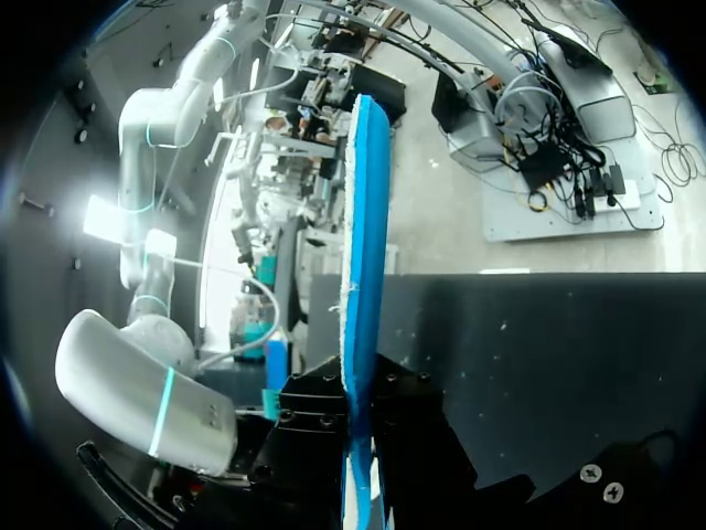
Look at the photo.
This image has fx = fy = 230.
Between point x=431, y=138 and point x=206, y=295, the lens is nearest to point x=431, y=138.
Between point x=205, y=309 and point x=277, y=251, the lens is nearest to point x=277, y=251.
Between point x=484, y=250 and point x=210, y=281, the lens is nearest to point x=484, y=250.
